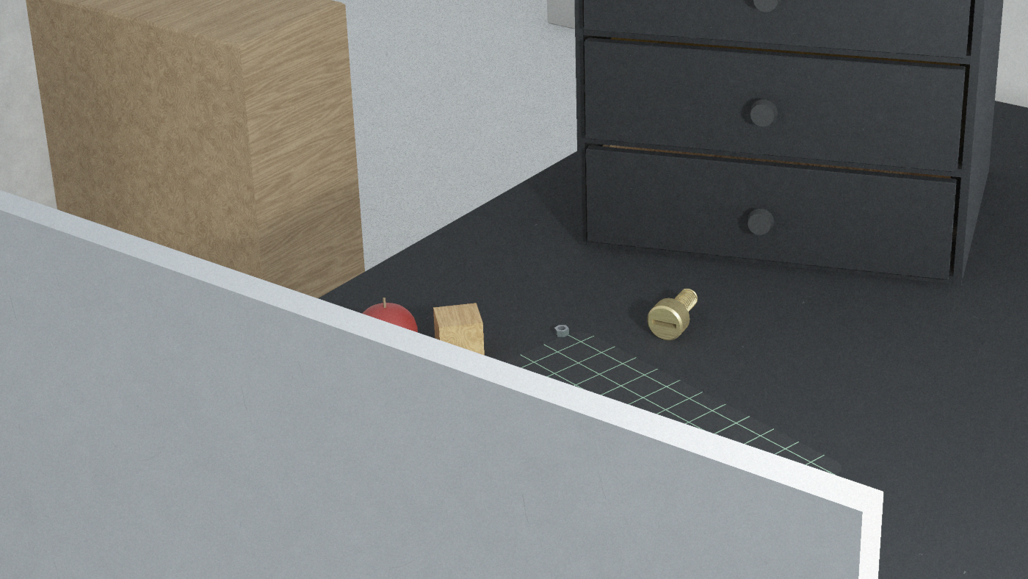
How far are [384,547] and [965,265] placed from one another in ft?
3.623

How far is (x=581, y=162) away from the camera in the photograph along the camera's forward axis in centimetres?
209.1

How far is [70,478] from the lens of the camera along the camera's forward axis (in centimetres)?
127.7

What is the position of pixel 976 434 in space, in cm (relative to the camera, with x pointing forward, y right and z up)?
(175.9, 41.7, -13.1)

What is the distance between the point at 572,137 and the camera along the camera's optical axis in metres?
4.474

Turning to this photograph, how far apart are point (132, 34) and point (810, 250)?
48.42 inches

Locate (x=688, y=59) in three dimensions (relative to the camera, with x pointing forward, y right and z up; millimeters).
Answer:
(1989, 178, 234)

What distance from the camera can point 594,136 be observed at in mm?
2059

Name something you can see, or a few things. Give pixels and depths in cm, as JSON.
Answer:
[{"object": "nut", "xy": [562, 331], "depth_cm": 194.4}]

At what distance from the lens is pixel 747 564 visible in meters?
0.938

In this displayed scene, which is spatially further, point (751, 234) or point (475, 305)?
point (751, 234)

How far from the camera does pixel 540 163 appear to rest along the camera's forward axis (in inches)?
171.16

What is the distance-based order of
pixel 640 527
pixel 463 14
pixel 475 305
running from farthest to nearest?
pixel 463 14
pixel 475 305
pixel 640 527

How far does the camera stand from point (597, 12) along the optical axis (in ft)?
6.549

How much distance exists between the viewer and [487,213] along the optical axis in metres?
2.216

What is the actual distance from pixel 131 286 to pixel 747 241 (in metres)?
1.022

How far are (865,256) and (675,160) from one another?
22.1 cm

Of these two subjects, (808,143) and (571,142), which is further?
(571,142)
